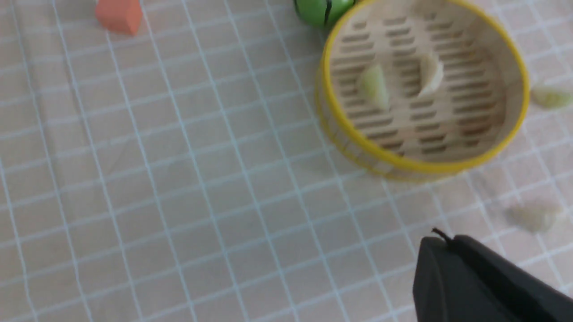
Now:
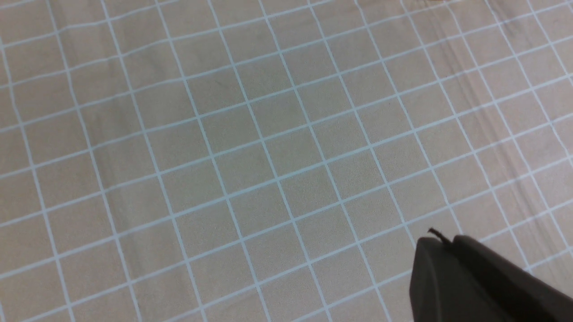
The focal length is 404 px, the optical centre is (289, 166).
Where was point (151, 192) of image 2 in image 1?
out of view
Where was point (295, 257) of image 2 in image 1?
out of view
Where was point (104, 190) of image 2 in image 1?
out of view
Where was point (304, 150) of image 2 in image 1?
out of view
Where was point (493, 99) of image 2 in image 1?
hidden
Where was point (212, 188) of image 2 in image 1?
out of view
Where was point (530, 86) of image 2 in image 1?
hidden
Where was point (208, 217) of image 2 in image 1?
out of view
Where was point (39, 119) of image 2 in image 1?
out of view
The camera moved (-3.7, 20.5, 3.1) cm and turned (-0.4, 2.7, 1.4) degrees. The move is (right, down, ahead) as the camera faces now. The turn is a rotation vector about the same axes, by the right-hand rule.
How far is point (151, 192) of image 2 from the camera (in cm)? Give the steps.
In image 1: out of view, so can't triangulate
Estimated depth ≈ 34.6 cm
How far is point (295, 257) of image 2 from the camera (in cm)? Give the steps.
In image 1: out of view, so can't triangulate
Estimated depth ≈ 35.1 cm
